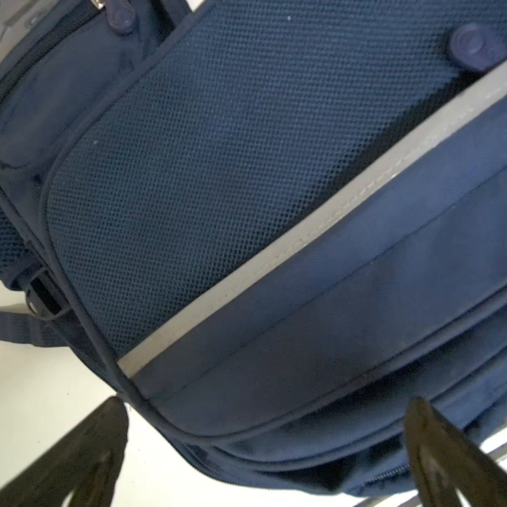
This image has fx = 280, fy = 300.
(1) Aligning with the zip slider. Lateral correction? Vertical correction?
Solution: 6.8 cm left / 12.1 cm up
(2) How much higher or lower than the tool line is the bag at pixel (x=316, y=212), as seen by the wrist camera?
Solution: 5.1 cm up
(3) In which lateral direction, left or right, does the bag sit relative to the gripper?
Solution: Right
